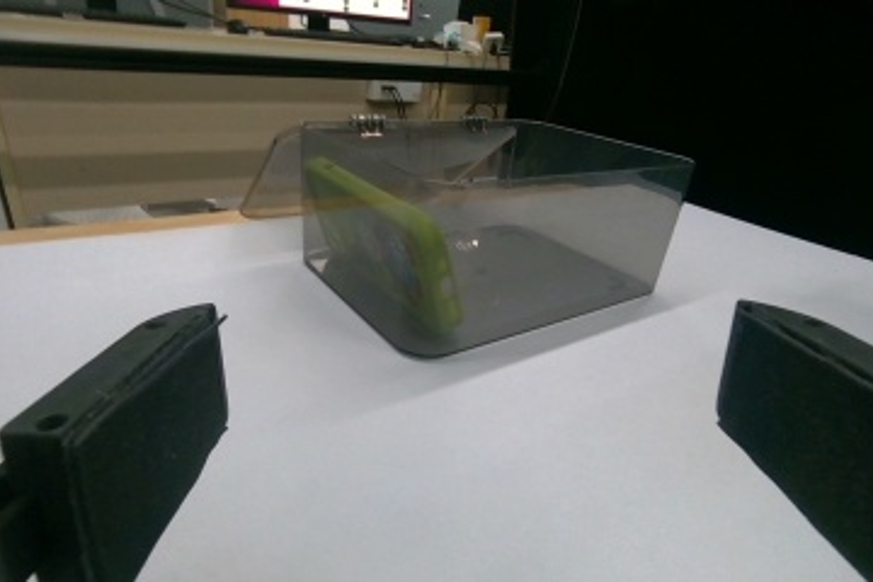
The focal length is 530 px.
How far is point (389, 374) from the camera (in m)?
0.273
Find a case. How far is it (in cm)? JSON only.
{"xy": [488, 224], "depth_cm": 26.6}
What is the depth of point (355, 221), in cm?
30.2
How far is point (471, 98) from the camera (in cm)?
173.2
